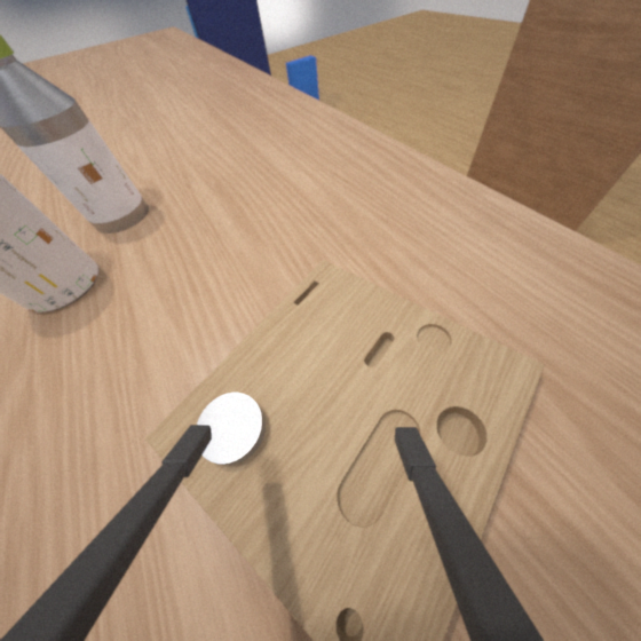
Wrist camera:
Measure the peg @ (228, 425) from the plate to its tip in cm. about 1.1 cm
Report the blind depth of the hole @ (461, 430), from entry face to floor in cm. about 1.2 cm
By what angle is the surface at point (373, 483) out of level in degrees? about 0°
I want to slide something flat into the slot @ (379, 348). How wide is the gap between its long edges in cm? about 1.0 cm
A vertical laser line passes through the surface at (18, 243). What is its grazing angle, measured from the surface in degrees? about 0°
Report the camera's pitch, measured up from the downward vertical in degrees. about 34°
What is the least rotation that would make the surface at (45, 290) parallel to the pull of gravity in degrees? about 0°
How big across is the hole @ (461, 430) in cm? about 2.8 cm
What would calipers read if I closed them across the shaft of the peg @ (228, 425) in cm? about 4.0 cm
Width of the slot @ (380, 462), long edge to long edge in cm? about 2.6 cm
